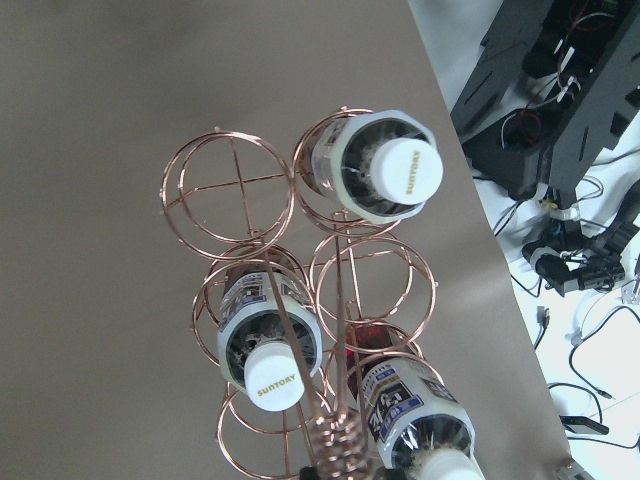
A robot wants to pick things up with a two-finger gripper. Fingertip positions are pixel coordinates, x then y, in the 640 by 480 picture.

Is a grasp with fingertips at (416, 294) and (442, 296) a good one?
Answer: Yes

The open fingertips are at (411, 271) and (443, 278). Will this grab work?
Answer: Yes

